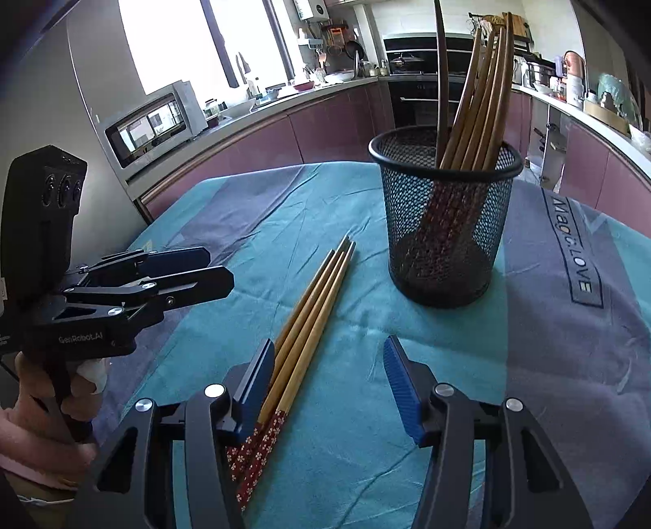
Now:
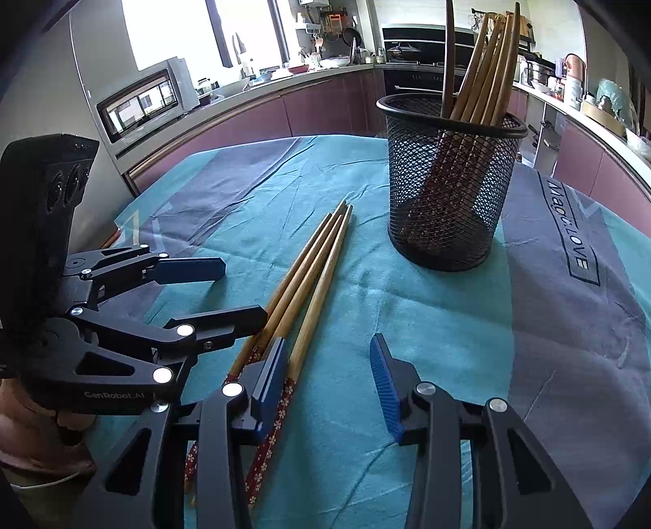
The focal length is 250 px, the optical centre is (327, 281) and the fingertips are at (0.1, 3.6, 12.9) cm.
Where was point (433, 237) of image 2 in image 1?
[430, 276]
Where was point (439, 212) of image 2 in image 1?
[435, 251]
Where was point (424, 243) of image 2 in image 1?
[422, 281]
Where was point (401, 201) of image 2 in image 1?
[397, 242]
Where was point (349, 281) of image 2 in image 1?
[349, 321]
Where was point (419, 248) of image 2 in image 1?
[417, 286]
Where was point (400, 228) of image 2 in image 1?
[399, 266]
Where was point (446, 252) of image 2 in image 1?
[443, 290]
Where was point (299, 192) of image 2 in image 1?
[304, 227]
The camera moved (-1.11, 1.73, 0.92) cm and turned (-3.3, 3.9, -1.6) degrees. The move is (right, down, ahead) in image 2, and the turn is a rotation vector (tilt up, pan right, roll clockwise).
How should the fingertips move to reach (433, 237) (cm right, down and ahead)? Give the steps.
Match in image 1: (430, 276)
Lens distortion: too large to triangulate
Depth ≈ 13.8 cm
Right of the camera ≈ 6.3 cm
Down from the camera ≈ -2.7 cm
Offset = (right, down, depth) − fingertips = (6.3, -2.7, 13.8) − (0.1, 3.6, 12.9) = (6.2, -6.3, 0.9) cm
Between the fingers? no
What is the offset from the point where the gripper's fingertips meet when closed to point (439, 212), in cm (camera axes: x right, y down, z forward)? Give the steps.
Match in image 1: (435, 251)
Lens distortion: too large to triangulate
Depth ≈ 12.4 cm
Right of the camera ≈ 6.1 cm
Down from the camera ≈ -3.8 cm
Offset = (right, down, depth) − fingertips = (6.1, -3.8, 12.4) − (0.1, 3.6, 12.9) = (6.0, -7.4, -0.5) cm
Between the fingers? no
